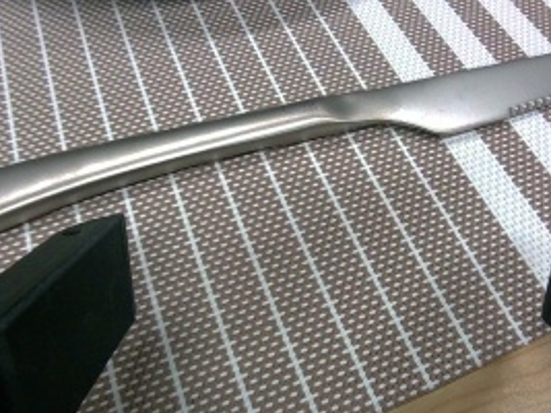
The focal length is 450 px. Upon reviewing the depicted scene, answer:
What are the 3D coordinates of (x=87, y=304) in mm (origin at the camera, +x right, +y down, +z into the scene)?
(-31, 16, 76)

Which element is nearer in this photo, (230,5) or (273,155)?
(273,155)

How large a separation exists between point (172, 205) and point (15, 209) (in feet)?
0.125

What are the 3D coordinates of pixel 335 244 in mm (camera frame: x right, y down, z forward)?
(15, 10, 114)

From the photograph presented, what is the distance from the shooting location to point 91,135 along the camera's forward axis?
0.132 m

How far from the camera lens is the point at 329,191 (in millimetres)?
121

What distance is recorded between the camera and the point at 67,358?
0.070 meters

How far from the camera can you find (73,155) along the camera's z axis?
120mm

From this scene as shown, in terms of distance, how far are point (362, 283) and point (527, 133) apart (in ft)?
0.233

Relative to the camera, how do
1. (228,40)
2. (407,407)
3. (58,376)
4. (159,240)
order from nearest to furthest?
(58,376) < (407,407) < (159,240) < (228,40)

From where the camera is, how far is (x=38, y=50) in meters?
0.148

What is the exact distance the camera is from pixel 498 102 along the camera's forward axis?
13.2 cm

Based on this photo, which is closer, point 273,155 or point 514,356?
point 514,356

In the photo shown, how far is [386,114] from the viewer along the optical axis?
0.422ft

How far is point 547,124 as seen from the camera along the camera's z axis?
0.132 meters

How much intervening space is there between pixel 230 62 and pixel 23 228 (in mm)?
77

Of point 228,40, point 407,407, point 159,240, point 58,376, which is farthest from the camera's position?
point 228,40

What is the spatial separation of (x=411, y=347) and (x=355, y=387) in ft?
0.052

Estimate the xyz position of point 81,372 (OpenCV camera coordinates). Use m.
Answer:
(-0.032, 0.027, 0.074)

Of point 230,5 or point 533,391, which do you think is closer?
point 533,391

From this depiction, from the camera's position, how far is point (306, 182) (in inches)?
4.83

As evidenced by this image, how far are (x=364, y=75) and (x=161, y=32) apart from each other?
2.70 inches

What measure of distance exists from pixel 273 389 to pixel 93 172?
0.071 metres
